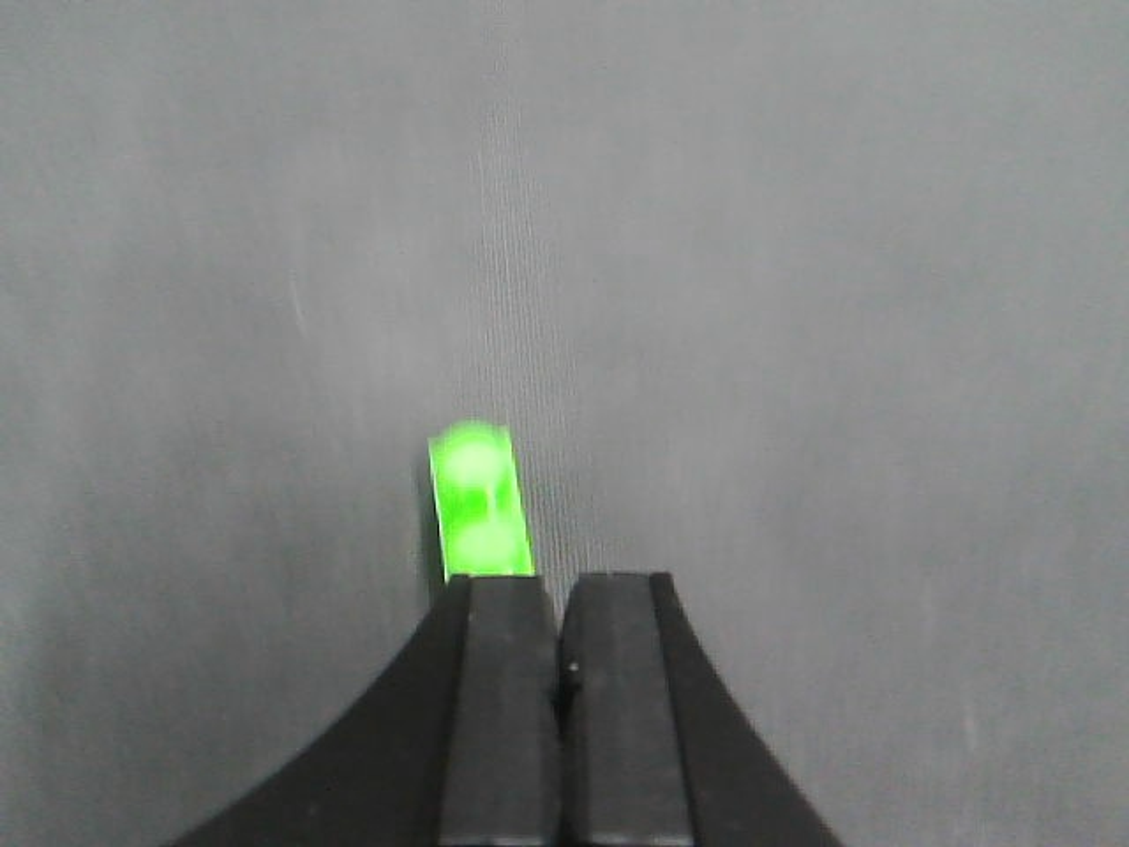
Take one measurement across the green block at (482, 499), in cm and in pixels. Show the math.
Actual size ≈ 2.9 cm
Edge pixels: (437, 506), (519, 495)
Apparent size = sqrt((519 - 437)^2 + (506 - 495)^2) = 83 px
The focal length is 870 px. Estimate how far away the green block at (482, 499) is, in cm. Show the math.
Distance = focal length * actual size / apparent size = 870 * 2.9 / 83 = 30.4 cm
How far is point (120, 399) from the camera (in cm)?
36.1
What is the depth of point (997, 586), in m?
0.339
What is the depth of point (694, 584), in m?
0.334
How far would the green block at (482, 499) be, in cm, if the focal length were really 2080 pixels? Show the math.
Distance = focal length * actual size / apparent size = 2080 * 2.9 / 83 = 72.7 cm
